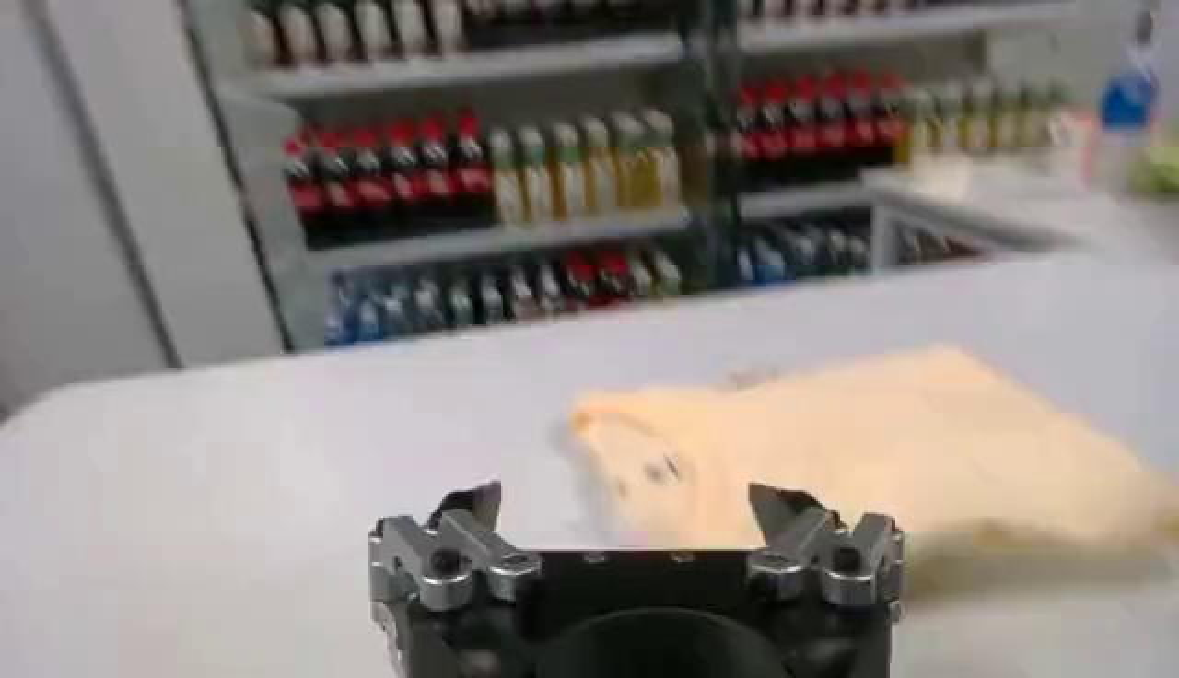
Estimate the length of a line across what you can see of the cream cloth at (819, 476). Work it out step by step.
Real span ≈ 28.9 cm
Endpoints: (613, 491), (1135, 455)
Span in the image = √((1135 - 613)² + (491 - 455)²) = 523 px
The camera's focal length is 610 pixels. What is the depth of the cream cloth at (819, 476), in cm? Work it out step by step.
Distance from the camera = focal length × real span / span in the image = 610 × 28.9 / 523 = 33.7 cm
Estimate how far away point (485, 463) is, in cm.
42.8
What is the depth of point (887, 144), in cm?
143.6
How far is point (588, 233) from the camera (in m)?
1.381
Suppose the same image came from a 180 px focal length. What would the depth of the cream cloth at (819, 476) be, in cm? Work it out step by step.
Distance from the camera = focal length × real span / span in the image = 180 × 28.9 / 523 = 9.9 cm
